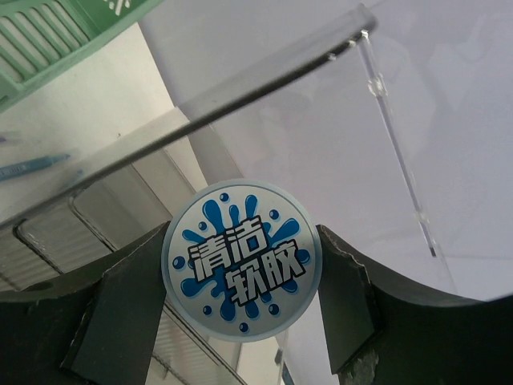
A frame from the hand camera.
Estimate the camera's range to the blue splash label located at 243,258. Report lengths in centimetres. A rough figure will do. about 14 centimetres
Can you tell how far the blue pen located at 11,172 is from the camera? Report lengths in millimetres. about 288 millimetres
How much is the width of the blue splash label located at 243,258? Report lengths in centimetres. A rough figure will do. about 7 centimetres
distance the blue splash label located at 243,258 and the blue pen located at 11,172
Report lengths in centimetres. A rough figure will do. about 27 centimetres
